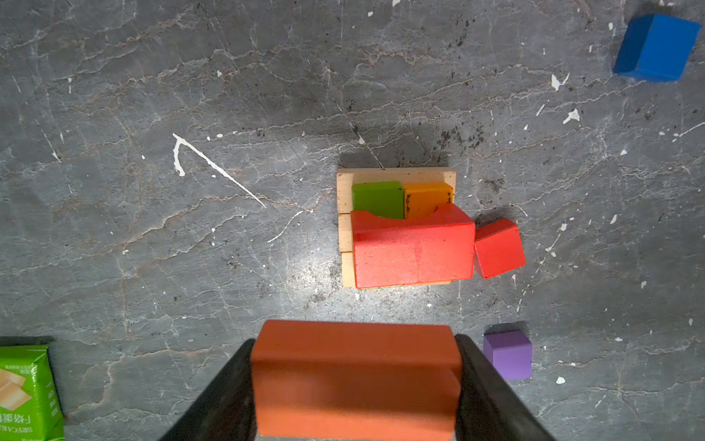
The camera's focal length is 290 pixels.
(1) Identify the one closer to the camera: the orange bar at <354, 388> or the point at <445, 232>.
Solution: The orange bar at <354, 388>
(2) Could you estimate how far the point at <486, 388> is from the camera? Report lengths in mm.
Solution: Around 72 millimeters
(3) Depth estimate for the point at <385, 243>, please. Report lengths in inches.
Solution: Around 5.5 inches
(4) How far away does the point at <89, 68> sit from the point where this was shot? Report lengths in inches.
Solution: Around 6.5 inches
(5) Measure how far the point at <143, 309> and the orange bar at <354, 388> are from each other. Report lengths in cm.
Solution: Around 20.2 centimeters
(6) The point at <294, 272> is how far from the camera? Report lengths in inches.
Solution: Around 8.3 inches
